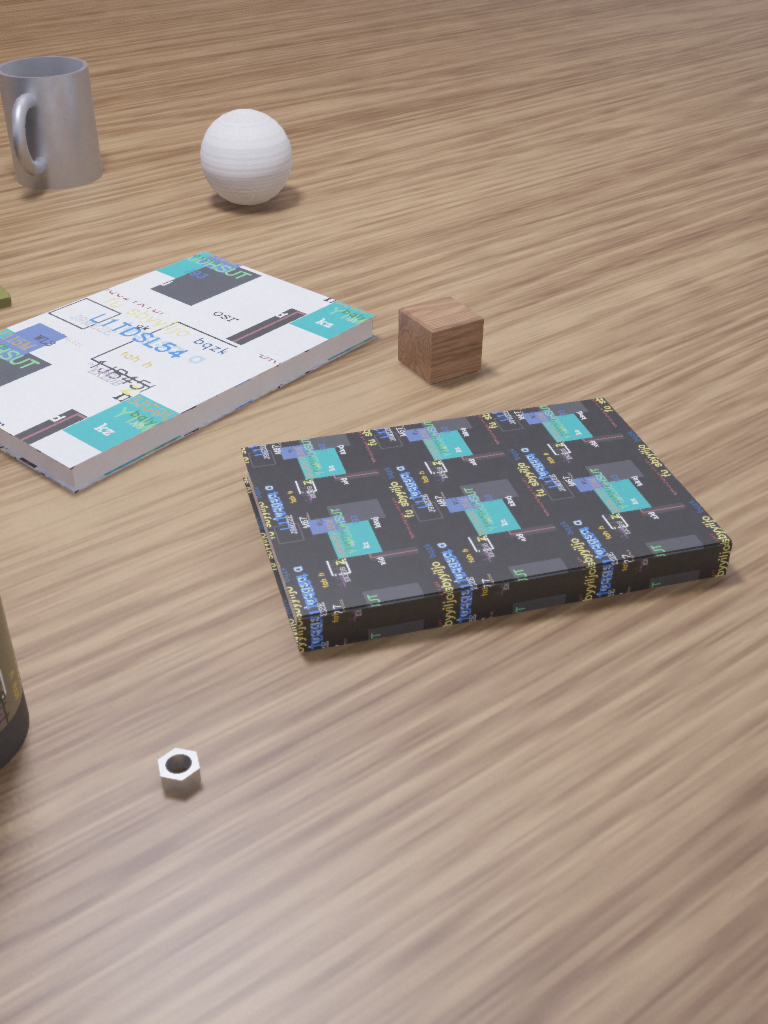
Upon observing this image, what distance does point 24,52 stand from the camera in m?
1.213

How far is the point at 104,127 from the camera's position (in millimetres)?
988

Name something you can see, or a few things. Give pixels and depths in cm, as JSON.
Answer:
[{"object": "book", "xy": [471, 521], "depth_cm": 47.1}, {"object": "block", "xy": [440, 339], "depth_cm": 59.0}]

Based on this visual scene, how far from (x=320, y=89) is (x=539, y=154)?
277mm

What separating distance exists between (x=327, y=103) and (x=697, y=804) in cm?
85.3

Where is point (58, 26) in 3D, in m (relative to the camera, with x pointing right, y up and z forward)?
(-0.383, 0.572, 1.319)

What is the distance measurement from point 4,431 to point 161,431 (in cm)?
7.4

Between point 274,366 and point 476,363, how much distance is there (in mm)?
111

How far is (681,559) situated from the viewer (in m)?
0.458

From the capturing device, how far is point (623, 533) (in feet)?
1.523

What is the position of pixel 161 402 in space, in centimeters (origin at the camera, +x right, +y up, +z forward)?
(-11.1, 5.5, 55.9)

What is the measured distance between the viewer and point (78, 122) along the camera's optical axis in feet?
2.751

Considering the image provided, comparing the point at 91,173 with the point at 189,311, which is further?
the point at 91,173

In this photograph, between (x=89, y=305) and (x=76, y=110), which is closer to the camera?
(x=89, y=305)

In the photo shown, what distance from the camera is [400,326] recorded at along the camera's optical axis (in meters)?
0.611

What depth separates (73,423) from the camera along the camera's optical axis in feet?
1.776

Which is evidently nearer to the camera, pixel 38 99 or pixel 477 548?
pixel 477 548

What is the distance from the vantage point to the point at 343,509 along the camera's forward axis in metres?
0.477
